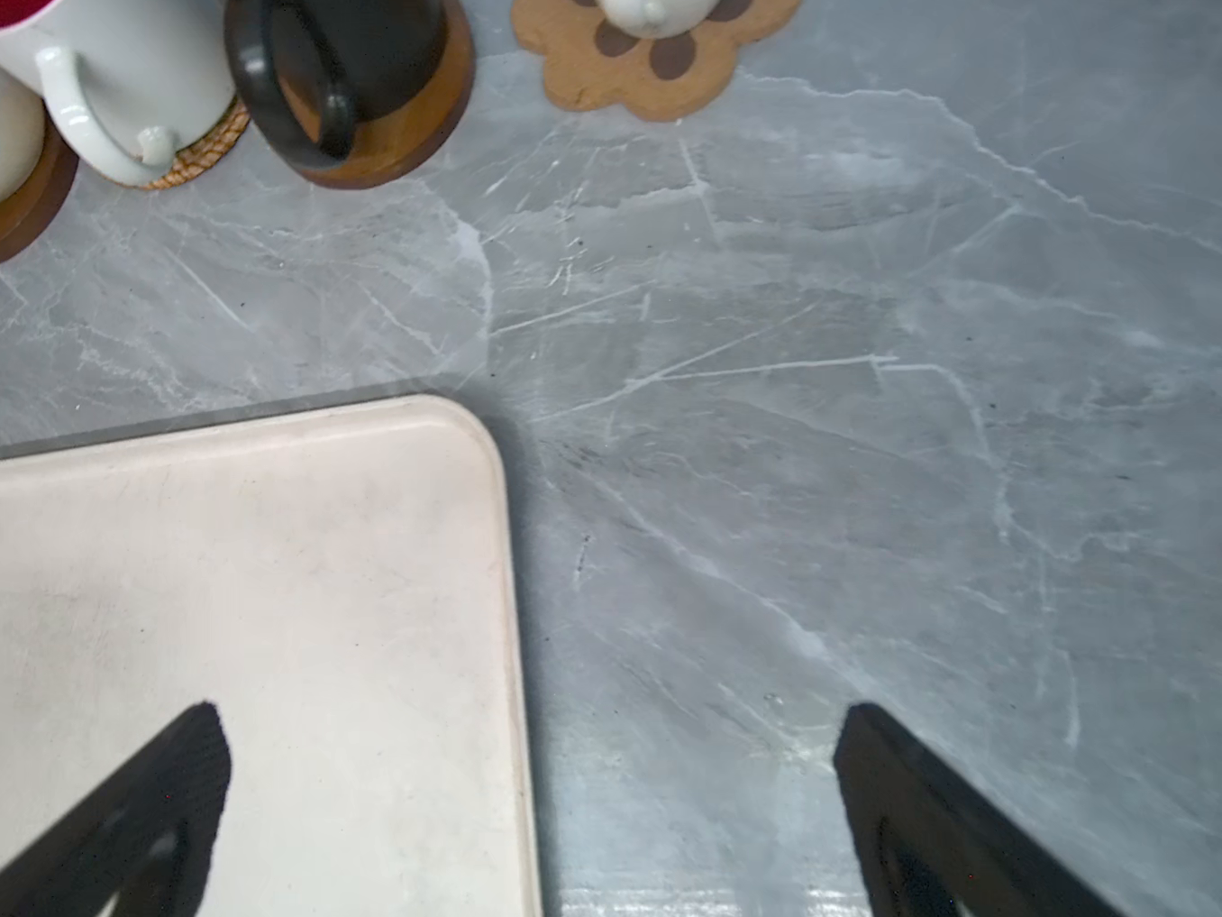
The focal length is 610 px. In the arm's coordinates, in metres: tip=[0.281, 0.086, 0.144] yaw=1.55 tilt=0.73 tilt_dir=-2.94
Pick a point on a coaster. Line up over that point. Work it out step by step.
Coaster: pixel (632, 91)
Going straight down, the gripper lands at: (616, 639)
Offset right in the picture ≈ 0.013 m
Offset up in the picture ≈ 0.209 m
Picture right, in the arm's axes = (cos(yaw), sin(yaw)) = (cos(1.55), sin(1.55)) = (0.021, 1.000)
Picture up, in the arm's axes = (-sin(yaw), cos(yaw)) = (-1.000, 0.021)
Move = offset right · picture right + offset up · picture up = 0.013 · (0.021, 1.000) + 0.209 · (-1.000, 0.021) = (-0.209, 0.017) m
Target = tip + move = (0.281, 0.086) + (-0.209, 0.017) = (0.072, 0.103) m
Length of the move = √((-0.209)² + 0.017²) = 0.210 m
Lined up already (within 0.02 m)? 0.210 ≥ 0.02, so no
